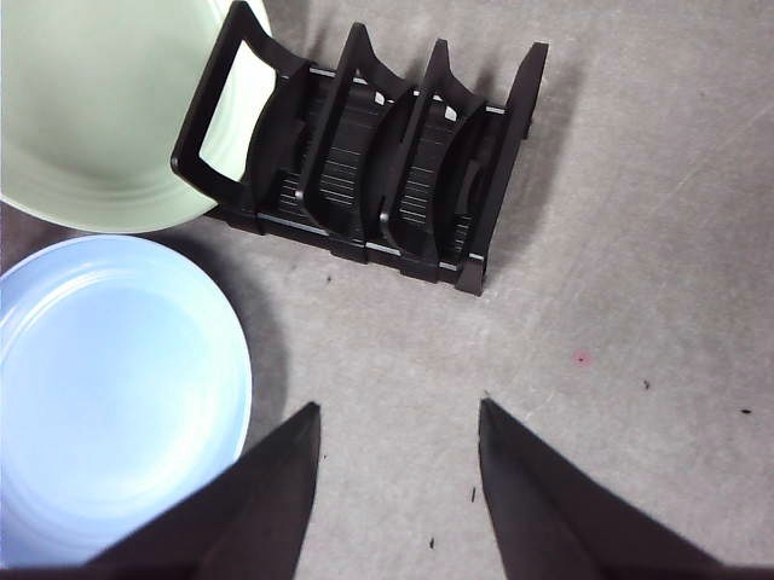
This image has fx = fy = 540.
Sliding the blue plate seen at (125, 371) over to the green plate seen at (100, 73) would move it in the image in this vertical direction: up.
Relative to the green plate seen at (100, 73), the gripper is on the right.
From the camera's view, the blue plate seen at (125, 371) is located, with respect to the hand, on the left.
